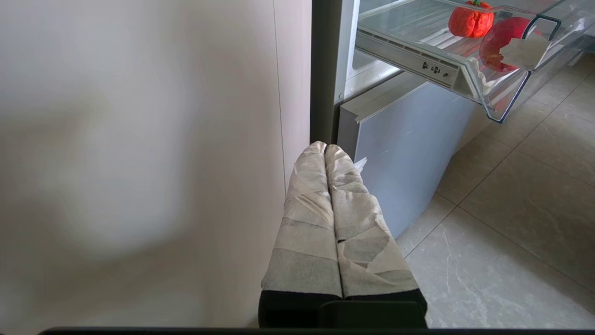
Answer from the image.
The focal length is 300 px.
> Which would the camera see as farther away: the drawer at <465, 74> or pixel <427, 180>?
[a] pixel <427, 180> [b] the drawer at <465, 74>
[a] pixel <427, 180>
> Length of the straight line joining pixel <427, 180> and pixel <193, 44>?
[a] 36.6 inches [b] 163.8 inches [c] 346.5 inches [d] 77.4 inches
[a] 36.6 inches
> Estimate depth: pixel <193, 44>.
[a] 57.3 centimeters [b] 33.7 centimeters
[b] 33.7 centimeters
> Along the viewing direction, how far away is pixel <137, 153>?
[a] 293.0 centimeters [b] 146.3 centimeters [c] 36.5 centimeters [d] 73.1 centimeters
[c] 36.5 centimeters
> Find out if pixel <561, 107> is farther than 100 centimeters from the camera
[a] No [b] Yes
[b] Yes
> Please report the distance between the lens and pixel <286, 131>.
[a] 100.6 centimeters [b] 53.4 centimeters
[b] 53.4 centimeters
